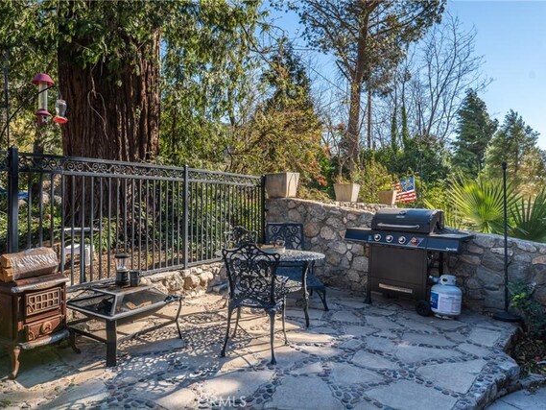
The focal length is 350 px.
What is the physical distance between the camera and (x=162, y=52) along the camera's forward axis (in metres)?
5.60

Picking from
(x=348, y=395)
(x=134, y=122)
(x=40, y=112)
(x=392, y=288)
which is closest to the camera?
(x=348, y=395)

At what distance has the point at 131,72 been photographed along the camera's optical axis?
4830mm

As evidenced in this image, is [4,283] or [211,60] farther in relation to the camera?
[211,60]

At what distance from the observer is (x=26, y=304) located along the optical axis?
7.75 ft

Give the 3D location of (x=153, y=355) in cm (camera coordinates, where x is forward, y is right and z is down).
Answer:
(270, -93, 117)

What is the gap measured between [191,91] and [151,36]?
40.0 inches

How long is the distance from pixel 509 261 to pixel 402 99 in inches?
476

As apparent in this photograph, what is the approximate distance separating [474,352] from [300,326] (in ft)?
4.83

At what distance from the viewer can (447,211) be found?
5.36 m

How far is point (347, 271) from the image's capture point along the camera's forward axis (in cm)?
489

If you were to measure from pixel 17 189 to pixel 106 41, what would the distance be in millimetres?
2514

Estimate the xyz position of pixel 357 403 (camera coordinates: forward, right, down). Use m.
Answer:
(2.09, 0.51, 1.19)

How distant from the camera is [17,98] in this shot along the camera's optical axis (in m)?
6.81

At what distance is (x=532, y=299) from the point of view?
3546 mm

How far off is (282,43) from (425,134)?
902 centimetres

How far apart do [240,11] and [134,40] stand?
1.53 meters

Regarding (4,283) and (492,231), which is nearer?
(4,283)

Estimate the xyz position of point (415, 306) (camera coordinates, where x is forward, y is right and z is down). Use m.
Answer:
(3.90, 1.59, 1.13)

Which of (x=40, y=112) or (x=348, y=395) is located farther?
(x=40, y=112)

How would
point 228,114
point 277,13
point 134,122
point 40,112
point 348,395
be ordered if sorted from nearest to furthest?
point 348,395, point 40,112, point 134,122, point 228,114, point 277,13

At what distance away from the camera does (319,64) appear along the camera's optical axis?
34.9ft

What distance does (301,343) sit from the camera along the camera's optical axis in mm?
2977
